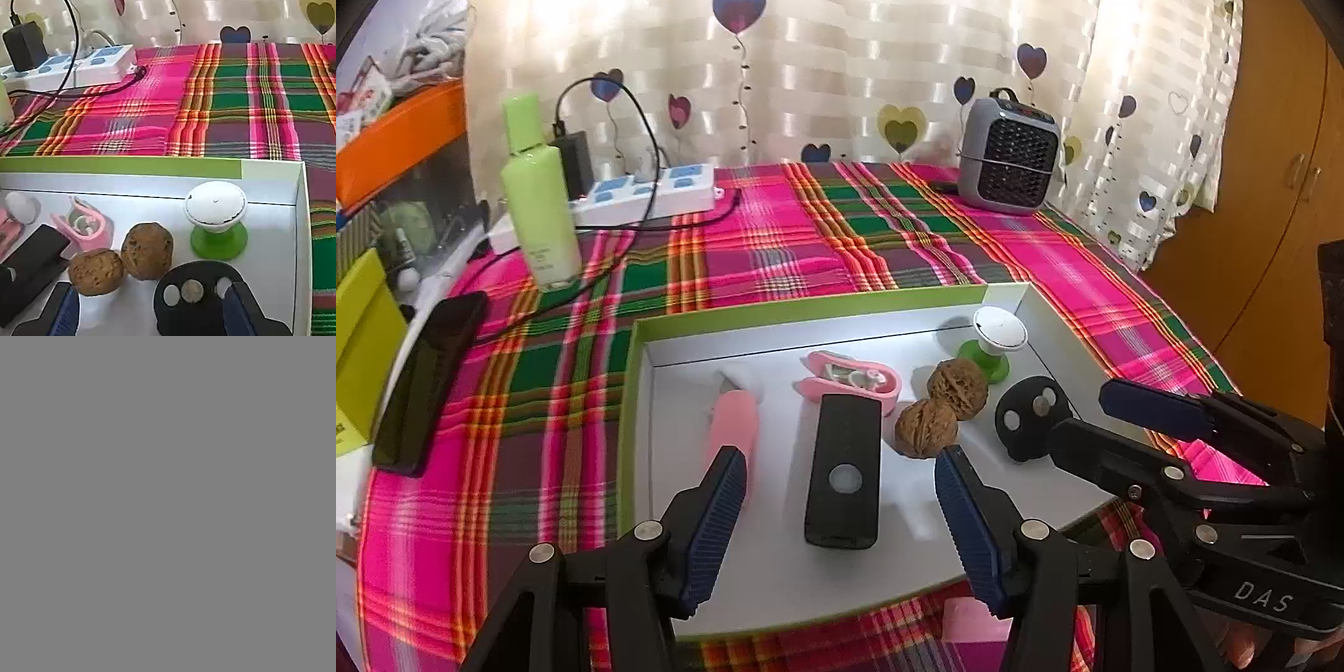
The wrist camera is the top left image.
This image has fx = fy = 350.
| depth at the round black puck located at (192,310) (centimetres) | 14.7 |
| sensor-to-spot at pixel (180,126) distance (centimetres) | 30.7 |
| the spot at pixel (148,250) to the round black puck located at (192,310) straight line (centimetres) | 4.0 |
